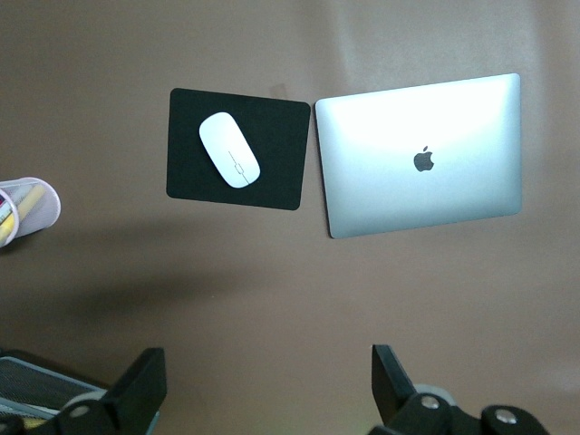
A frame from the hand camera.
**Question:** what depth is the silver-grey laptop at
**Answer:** 52.7 centimetres, roughly.

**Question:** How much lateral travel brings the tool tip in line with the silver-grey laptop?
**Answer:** Close to 20.4 centimetres to the right.

